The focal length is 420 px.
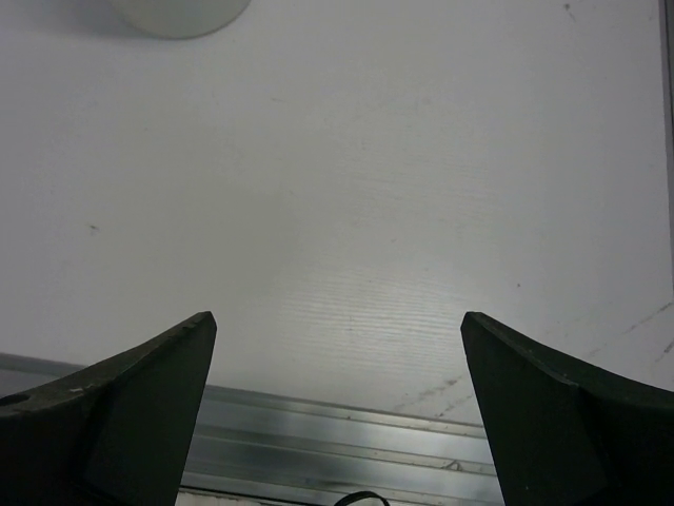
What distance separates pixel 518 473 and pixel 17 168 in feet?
1.490

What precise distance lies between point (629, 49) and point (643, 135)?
10.2 centimetres

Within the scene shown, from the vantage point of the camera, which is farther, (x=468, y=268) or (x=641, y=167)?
(x=641, y=167)

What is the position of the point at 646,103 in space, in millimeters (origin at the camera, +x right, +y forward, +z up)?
(313, 422, 156)

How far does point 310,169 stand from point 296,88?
8.8 centimetres

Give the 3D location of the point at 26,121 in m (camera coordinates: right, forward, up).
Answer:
(-0.295, 0.383, 0.125)

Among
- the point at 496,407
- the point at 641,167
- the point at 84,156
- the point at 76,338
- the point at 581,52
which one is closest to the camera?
the point at 496,407

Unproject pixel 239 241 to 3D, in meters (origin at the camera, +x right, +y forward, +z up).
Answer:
(-0.091, 0.368, 0.012)

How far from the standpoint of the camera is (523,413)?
0.098 metres

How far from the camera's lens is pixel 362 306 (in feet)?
1.181

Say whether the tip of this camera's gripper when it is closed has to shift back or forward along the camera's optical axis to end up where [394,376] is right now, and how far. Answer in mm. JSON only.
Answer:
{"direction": "forward", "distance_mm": 199}

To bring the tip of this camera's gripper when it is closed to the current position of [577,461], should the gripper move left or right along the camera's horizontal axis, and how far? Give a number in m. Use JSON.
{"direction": "right", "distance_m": 0.046}

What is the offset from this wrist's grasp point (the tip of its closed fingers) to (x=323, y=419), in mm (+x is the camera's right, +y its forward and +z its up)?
(-13, 189, -110)

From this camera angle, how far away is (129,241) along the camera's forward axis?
0.362m

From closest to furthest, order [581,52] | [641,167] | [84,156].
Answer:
[84,156] → [641,167] → [581,52]

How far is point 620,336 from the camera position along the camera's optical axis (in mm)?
365

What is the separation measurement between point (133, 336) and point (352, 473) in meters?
0.212

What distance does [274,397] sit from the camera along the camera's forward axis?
339 mm

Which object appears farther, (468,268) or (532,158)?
(532,158)

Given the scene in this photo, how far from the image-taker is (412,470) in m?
0.331

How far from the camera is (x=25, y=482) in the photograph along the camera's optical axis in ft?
0.206

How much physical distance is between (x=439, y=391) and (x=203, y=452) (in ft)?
0.649

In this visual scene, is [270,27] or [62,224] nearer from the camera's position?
[62,224]

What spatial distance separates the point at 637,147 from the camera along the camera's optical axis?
1.345 feet

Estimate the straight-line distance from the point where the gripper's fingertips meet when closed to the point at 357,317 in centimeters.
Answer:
21.1

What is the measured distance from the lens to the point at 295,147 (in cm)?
39.1

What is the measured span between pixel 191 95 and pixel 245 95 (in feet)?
0.173
